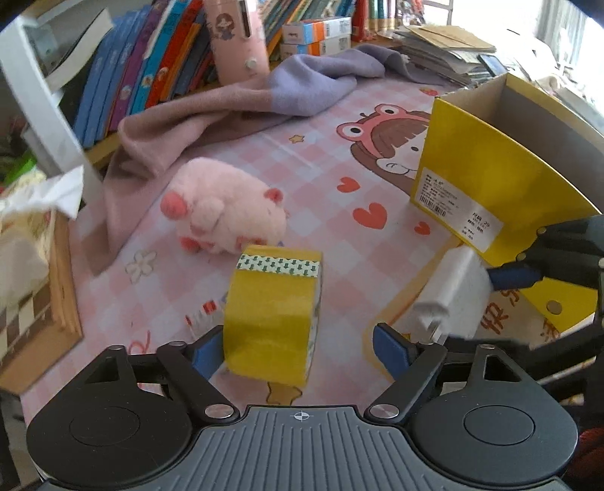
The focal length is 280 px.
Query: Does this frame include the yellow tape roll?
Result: yes
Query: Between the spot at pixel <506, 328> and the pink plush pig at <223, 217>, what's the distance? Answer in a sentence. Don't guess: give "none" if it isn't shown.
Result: Taking depth into account, the spot at pixel <506, 328> and the pink plush pig at <223, 217> are 25.1 centimetres apart.
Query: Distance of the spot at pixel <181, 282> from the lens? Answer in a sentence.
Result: The estimated depth of the spot at pixel <181, 282> from the camera is 23.9 centimetres.
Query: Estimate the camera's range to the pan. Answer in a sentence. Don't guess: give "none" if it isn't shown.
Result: none
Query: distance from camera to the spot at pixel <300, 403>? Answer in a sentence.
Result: The estimated depth of the spot at pixel <300, 403> from the camera is 18.0 centimetres.
